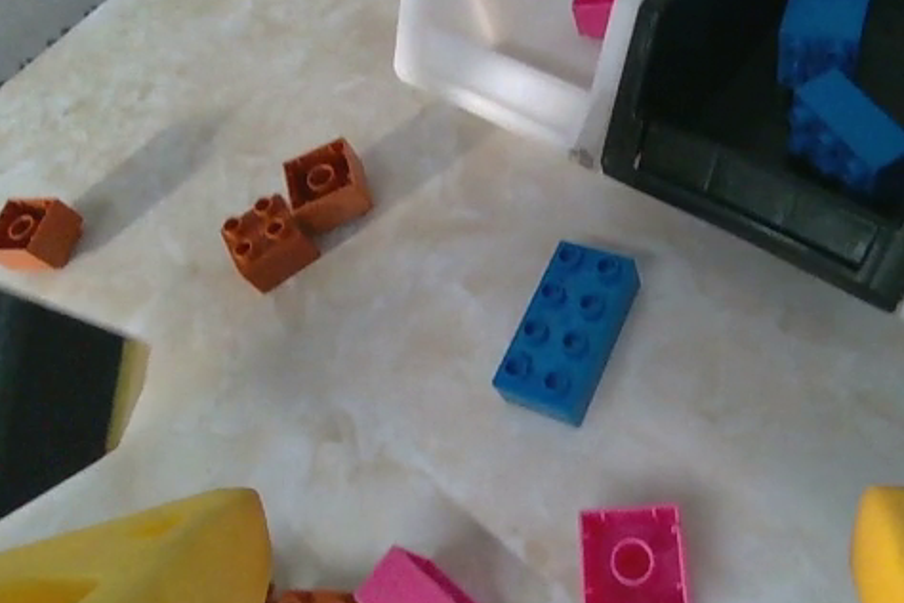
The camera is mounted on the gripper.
Please work out how wide the long blue brick near column 554, row 363 is. In cm, please. Roughly is fine.
3 cm
Need to know how long the long blue brick near column 554, row 363 is before moving on. In cm, please. Roughly is fine.
6 cm
Tell me how far it is between the small pink studded plastic brick near column 636, row 577 and the long blue brick near column 554, row 363. In cm, please. Roughly is fine.
8 cm
For this image, determine the depth of the small pink studded plastic brick near column 636, row 577. In cm, please. Roughly is fine.
23 cm
